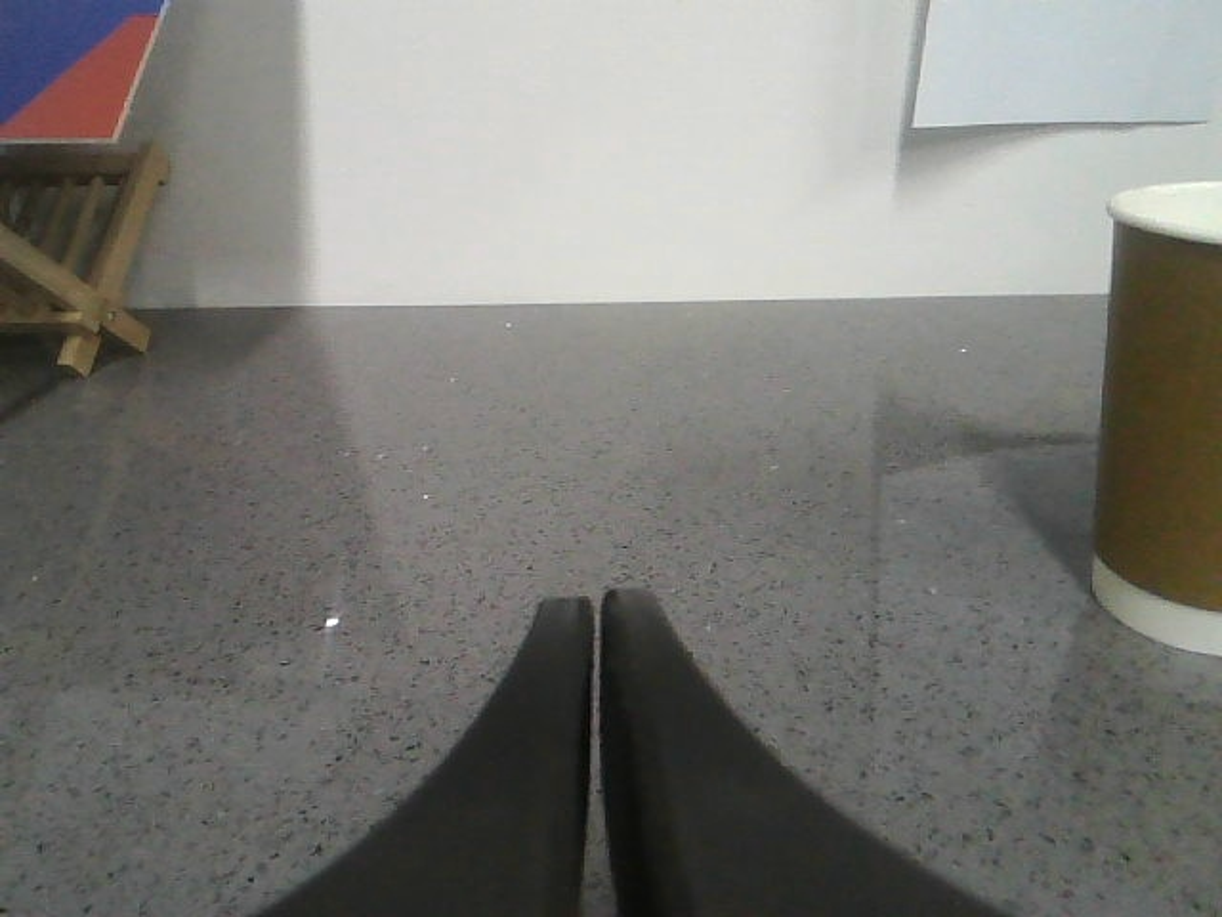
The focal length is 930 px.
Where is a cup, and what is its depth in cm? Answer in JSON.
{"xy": [1163, 423], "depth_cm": 27.5}
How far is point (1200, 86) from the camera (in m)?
0.582
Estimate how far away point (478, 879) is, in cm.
6.2
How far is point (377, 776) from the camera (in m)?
0.248
